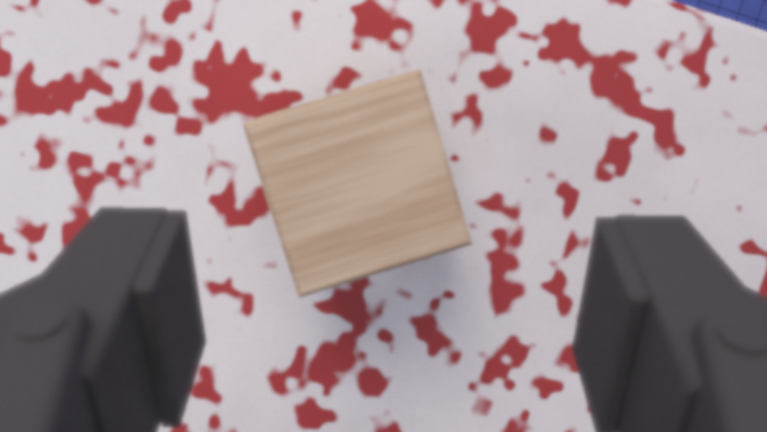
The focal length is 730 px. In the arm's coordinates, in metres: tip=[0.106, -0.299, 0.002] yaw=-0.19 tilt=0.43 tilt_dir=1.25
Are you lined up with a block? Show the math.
Block: at (357, 183)
Going straight down, the gripper lands at: (376, 220)
Offset right in the image ≈ -0.003 m
Offset up in the image ≈ 0.006 m
Image right, in the arm's axes = (cos(yaw), sin(yaw)) = (cos(-0.19), sin(-0.19)) = (0.982, -0.189)
Image up, in the arm's axes = (-sin(yaw), cos(yaw)) = (0.189, 0.982)
Move = offset right * image right + offset up * image up = -0.003 * (0.982, -0.189) + 0.006 * (0.189, 0.982) = (-0.002, 0.006) m
Goal = tip + move = (0.106, -0.299) + (-0.002, 0.006) = (0.104, -0.293) m
Distance to move = sqrt((-0.002)^2 + 0.006^2) = 0.006 m
Lined up (within 0.02 m)? 0.006 < 0.02, so yes
